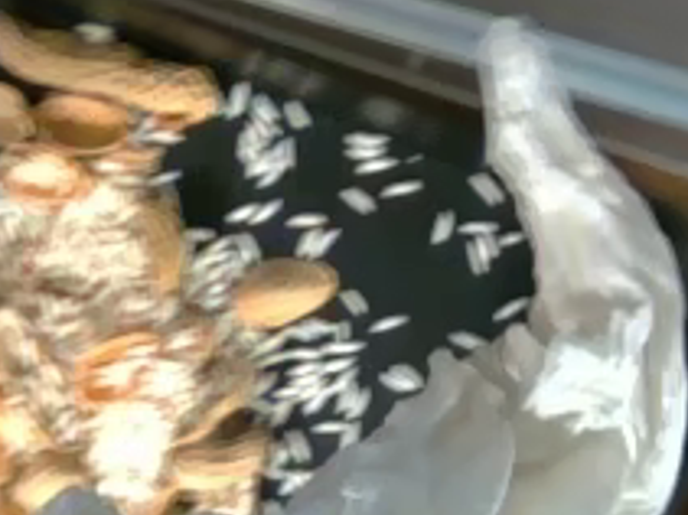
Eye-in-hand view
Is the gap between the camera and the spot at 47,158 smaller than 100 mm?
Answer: no
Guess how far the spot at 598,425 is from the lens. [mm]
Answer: around 107 mm
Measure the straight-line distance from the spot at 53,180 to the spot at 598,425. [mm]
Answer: around 148 mm
